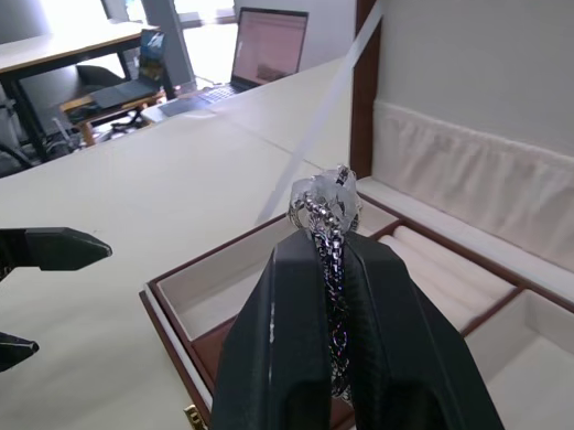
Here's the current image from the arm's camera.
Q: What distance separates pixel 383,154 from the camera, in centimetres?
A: 31.6 centimetres.
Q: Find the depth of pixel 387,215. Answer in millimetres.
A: 286 millimetres.
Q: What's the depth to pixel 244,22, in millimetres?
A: 1273 millimetres.
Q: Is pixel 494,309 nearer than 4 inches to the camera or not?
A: No.
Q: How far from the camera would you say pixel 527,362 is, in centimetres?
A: 22.0 centimetres.
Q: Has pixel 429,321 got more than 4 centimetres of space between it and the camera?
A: Yes.
